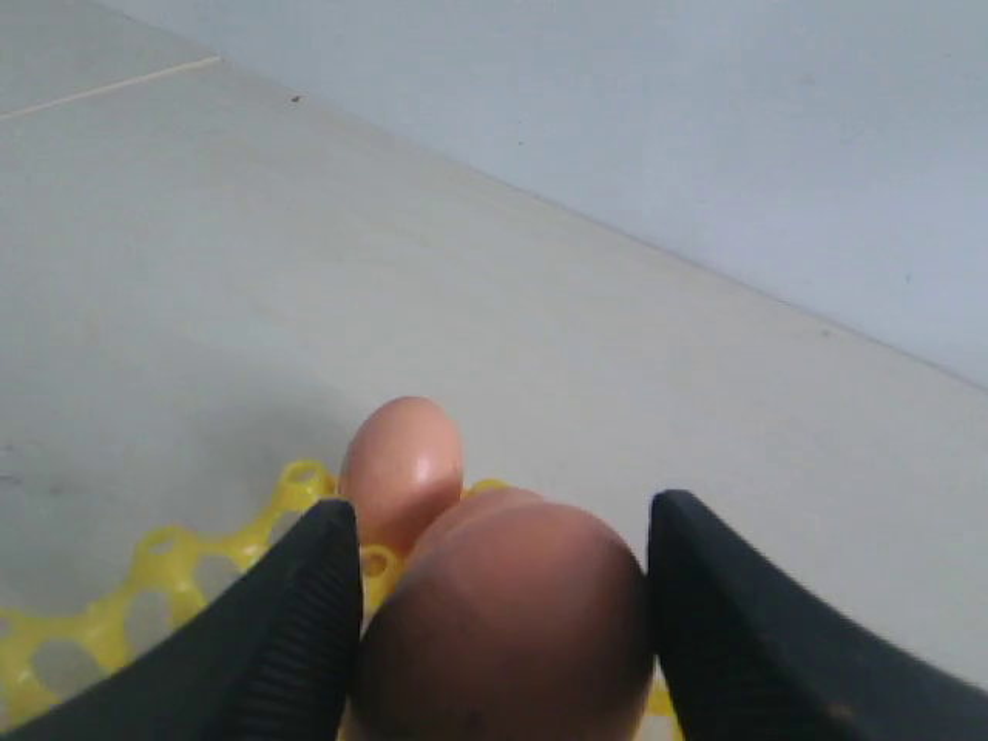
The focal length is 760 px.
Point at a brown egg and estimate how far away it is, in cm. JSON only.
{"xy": [513, 636], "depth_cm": 9.5}
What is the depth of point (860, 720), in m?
0.061
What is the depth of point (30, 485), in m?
0.316
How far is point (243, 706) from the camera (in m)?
0.069
